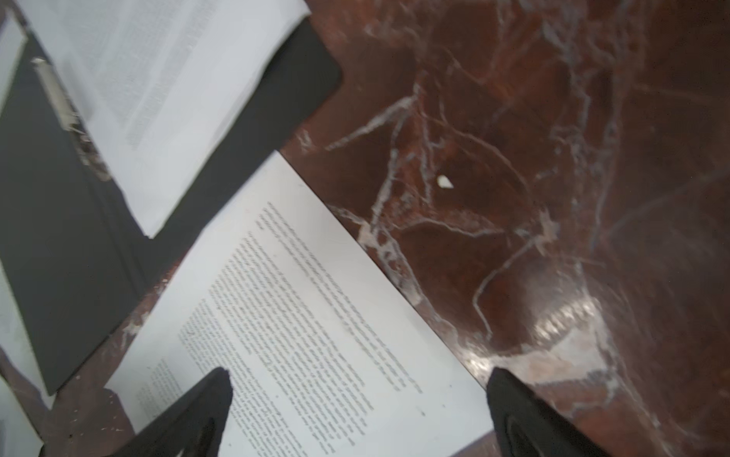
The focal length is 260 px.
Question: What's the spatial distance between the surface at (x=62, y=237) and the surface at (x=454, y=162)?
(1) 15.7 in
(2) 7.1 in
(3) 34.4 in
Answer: 1

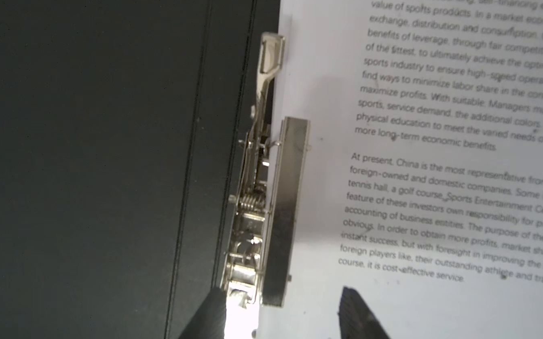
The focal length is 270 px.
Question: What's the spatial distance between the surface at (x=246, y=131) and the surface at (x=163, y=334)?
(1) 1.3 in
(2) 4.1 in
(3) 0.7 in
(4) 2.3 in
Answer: 2

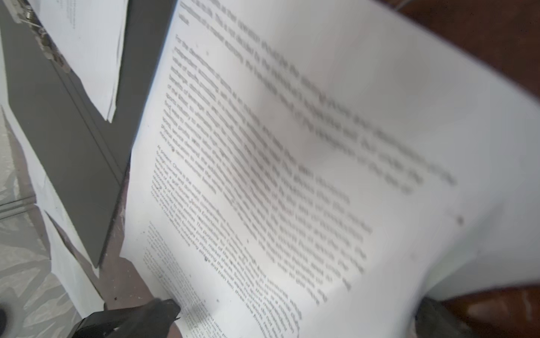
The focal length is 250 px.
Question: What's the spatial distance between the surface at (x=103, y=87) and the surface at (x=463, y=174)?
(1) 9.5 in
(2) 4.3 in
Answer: 1

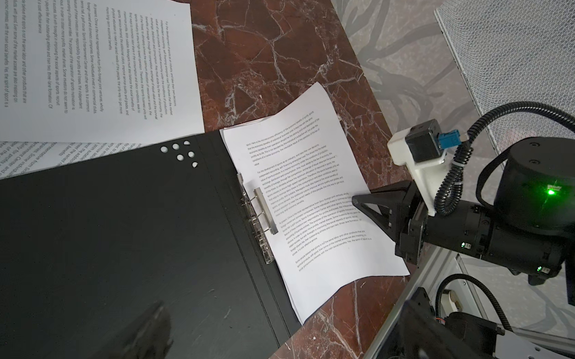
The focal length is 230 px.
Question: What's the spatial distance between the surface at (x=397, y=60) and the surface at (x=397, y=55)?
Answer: 0.5 in

